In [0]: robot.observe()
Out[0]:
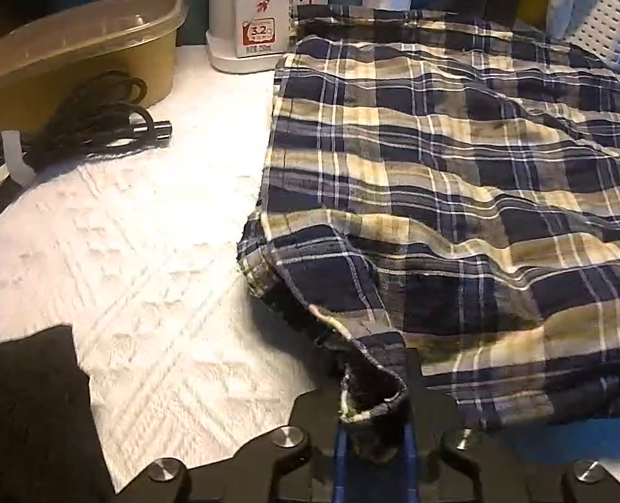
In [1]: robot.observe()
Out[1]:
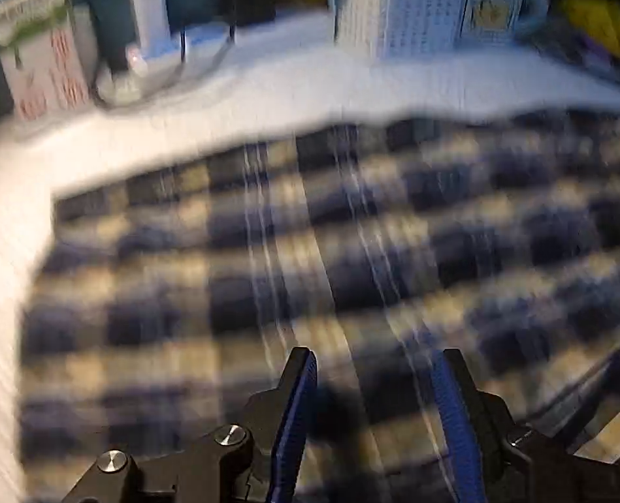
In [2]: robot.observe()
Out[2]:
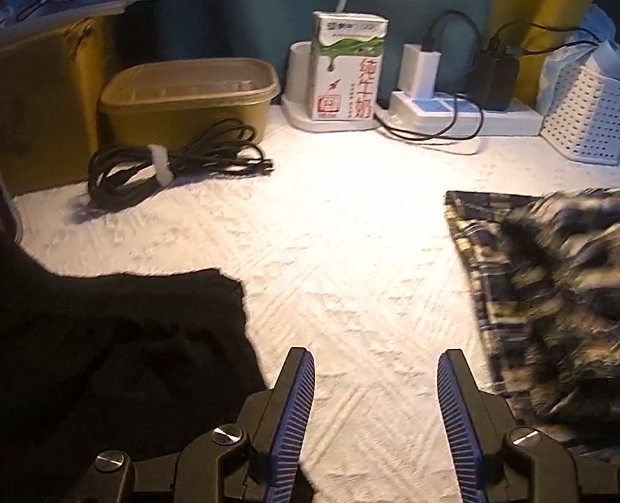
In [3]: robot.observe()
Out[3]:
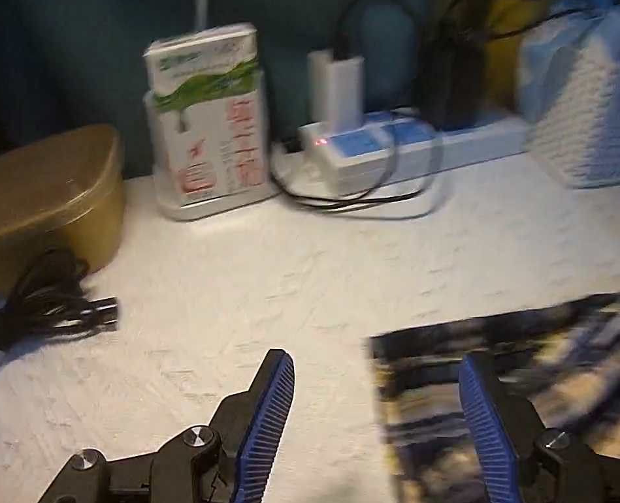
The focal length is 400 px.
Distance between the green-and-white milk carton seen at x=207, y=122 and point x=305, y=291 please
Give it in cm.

12.1

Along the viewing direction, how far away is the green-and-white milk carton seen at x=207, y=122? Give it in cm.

23.8

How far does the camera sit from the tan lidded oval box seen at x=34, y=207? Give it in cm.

20.6

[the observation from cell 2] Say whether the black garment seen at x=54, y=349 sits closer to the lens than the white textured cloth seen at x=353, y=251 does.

Yes

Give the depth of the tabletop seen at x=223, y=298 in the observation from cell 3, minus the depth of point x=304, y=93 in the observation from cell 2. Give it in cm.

-17.3

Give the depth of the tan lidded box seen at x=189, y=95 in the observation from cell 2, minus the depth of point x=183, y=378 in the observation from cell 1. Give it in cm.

17.6

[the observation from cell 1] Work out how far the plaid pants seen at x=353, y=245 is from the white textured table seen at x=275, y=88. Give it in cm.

17.8

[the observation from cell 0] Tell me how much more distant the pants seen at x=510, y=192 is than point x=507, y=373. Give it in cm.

6.8

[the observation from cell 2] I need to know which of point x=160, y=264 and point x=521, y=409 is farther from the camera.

point x=160, y=264

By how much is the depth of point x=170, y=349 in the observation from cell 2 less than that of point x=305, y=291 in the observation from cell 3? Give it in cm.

5.0

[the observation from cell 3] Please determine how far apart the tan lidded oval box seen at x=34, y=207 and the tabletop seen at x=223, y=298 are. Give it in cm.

13.6

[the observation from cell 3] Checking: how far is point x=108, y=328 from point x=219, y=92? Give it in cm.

15.2

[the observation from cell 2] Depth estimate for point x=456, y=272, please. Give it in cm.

25.6

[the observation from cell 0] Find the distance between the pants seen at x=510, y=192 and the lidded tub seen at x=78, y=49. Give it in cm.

24.8

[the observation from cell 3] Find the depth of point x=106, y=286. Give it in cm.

23.4

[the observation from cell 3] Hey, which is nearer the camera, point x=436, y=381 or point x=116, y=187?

point x=436, y=381

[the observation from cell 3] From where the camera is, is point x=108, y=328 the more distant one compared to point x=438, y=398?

Yes

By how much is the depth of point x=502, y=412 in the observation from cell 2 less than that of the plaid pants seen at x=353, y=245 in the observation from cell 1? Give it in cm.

8.9

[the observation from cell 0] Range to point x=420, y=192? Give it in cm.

15.9

